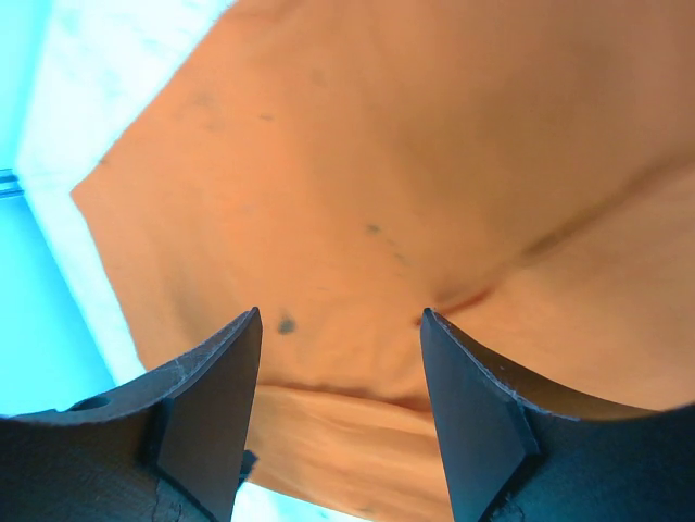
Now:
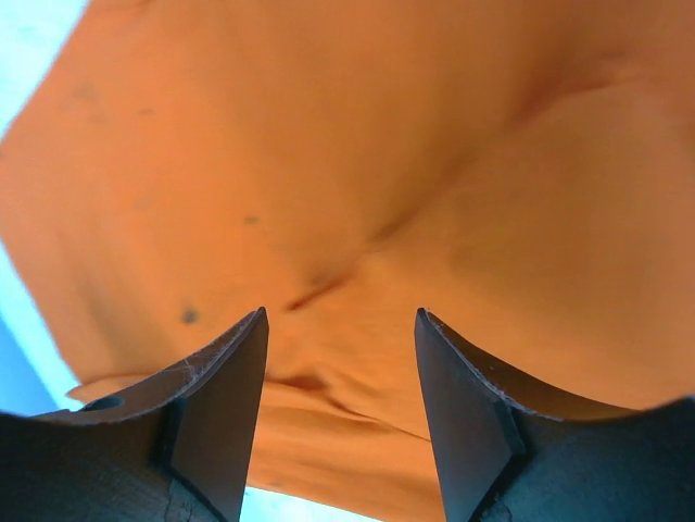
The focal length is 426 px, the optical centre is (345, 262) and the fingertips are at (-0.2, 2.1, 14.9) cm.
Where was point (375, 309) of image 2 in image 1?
[514, 329]
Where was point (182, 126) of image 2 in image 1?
[305, 131]
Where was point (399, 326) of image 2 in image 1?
[541, 348]
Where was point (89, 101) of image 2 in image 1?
[207, 108]
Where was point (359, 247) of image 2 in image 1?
[508, 262]
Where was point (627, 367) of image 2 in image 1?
out of view
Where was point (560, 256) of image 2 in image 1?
out of view
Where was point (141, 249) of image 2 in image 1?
[242, 254]
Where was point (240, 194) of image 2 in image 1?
[364, 201]
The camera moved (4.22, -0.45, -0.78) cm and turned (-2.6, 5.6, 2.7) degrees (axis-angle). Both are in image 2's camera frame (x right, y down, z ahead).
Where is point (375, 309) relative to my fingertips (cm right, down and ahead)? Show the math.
Same point in image 1: (514, 329)
Lens distortion: small
Without the rotation = (514, 329) rotated by (2.6, -5.6, -2.7) degrees = (469, 301)
Parallax in x = 469 - 375 = 94 px
Pixels from centre = 469 - 345 = 124 px
Depth = (focal length · move right - pixels from centre · move ahead) / parallax = (426 · 4.22 - 124 · (-0.78)) / 94 = (1797.72 - (-96.72)) / 94 = 1894.44 / 94 = 20.2 cm
Right of the camera = (x - centre x) · depth / focal length = (375 - 345) · 20.2 / 426 = 1.4 cm
Down from the camera = (y - centre y) · depth / focal length = (309 - 262) · 20.2 / 426 = 2.2 cm
From the fingertips = (right, down, depth) - fingertips = (1.4, 2.2, 20.2) - (-0.2, 2.1, 14.9) = (1.6, 0.1, 5.3) cm
Between the fingers? no
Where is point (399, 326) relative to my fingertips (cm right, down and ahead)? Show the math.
Same point in image 1: (541, 348)
Lens distortion: small
Without the rotation = (541, 348) rotated by (2.6, -5.6, -2.7) degrees = (495, 317)
Parallax in x = 495 - 399 = 96 px
Pixels from centre = 495 - 345 = 150 px
Depth = (focal length · move right - pixels from centre · move ahead) / parallax = (426 · 4.22 - 150 · (-0.78)) / 96 = (1797.72 - (-117)) / 96 = 1914.72 / 96 = 19.9 cm
Right of the camera = (x - centre x) · depth / focal length = (399 - 345) · 19.9 / 426 = 2.5 cm
Down from the camera = (y - centre y) · depth / focal length = (326 - 262) · 19.9 / 426 = 3.0 cm
From the fingertips = (right, down, depth) - fingertips = (2.5, 3.0, 19.9) - (-0.2, 2.1, 14.9) = (2.7, 0.9, 5.0) cm
Between the fingers? no
